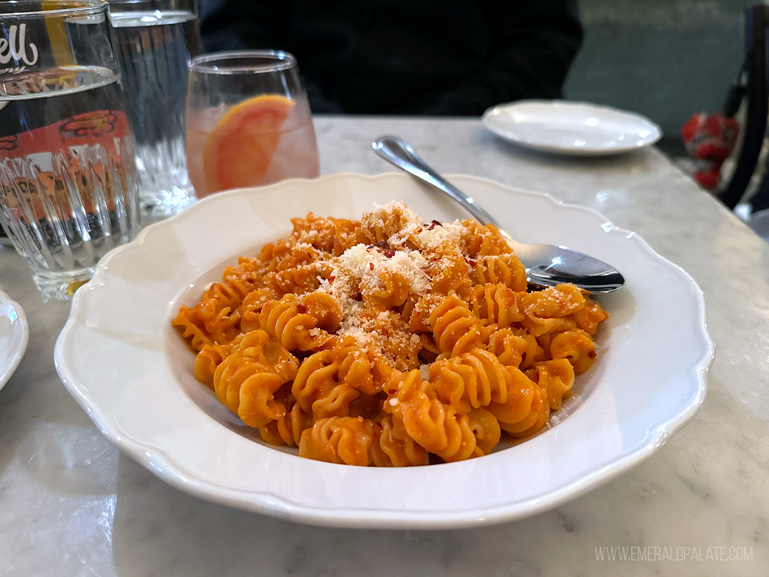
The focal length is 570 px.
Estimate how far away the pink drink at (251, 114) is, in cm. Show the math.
Edge pixels: (250, 50), (250, 187)
Real span ≈ 9.1 cm
Span in pixels = 187 − 50 = 137 px
Depth = focal length × real span ÷ span in pixels = 570 × 9.1 ÷ 137 = 37.9 cm
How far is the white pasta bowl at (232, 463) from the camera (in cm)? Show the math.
Edge pixels: (53, 347), (712, 347)
Real span ≈ 24.3 cm
Span in pixels = 712 − 53 = 659 px
Depth = focal length × real span ÷ span in pixels = 570 × 24.3 ÷ 659 = 21.0 cm
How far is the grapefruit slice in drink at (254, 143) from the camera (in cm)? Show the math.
Edge pixels: (261, 95), (223, 189)
Real span ≈ 6.8 cm
Span in pixels = √((261 − 223)² + (189 − 95)²) = 101 px
Depth = focal length × real span ÷ span in pixels = 570 × 6.8 ÷ 101 = 38.4 cm
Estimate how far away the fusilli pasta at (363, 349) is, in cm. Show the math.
Edge pixels: (174, 319), (607, 316)
Real span ≈ 19.1 cm
Span in pixels = √((607 − 174)² + (319 − 316)²) = 433 px
Depth = focal length × real span ÷ span in pixels = 570 × 19.1 ÷ 433 = 25.1 cm
